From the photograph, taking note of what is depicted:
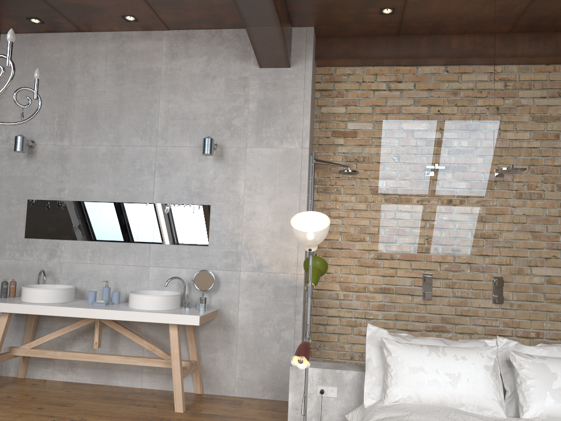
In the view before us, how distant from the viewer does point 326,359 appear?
3.66 m

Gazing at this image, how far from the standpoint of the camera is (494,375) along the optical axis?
9.76 ft

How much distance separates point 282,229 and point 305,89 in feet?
4.15

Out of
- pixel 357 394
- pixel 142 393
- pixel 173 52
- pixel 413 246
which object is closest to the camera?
pixel 357 394

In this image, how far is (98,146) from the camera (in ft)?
15.6

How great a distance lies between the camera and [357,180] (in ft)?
12.3

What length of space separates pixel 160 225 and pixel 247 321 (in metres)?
1.20

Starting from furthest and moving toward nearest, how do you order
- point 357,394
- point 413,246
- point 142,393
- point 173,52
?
point 173,52, point 142,393, point 413,246, point 357,394

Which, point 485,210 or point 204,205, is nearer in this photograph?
point 485,210

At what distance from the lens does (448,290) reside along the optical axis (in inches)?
141

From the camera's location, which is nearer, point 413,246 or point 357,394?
point 357,394

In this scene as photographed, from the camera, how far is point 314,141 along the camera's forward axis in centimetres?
381

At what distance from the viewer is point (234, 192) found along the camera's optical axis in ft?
14.8

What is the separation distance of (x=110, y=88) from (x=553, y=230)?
4026 millimetres

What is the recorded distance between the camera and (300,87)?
14.8 ft

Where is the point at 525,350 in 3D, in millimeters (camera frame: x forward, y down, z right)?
(3186, 903, 1578)

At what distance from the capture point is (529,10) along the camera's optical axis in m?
3.66

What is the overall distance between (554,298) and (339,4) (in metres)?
2.70

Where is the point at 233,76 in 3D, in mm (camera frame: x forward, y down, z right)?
(4610, -1250, -439)

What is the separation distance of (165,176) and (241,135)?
81cm

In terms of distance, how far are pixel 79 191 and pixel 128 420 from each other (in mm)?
2192

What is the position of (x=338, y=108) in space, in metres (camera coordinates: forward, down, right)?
(3.80, -0.79, 0.44)
